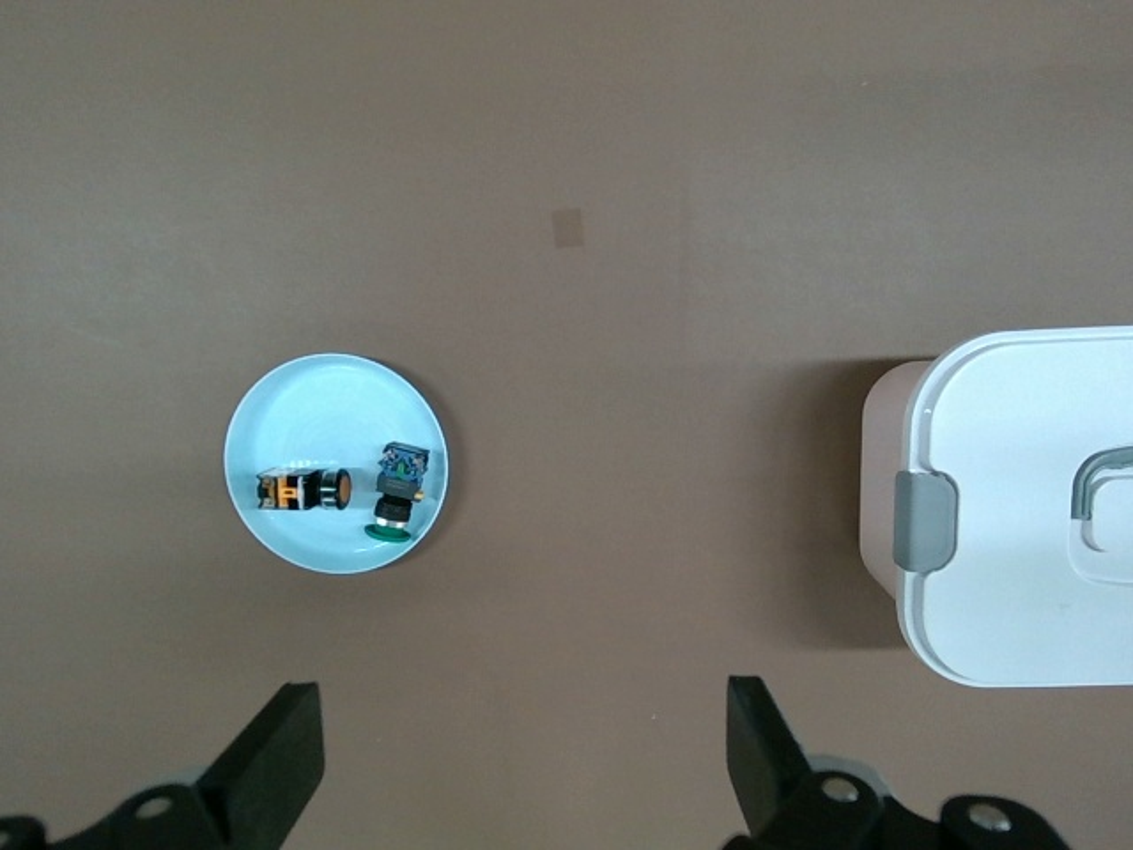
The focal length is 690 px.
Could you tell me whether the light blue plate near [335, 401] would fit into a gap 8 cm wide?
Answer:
No.
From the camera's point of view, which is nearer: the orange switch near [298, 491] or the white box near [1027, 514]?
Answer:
The white box.
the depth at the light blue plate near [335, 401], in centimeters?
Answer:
Around 57.0 cm.
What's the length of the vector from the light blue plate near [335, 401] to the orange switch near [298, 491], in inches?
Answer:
Around 3.2 in.
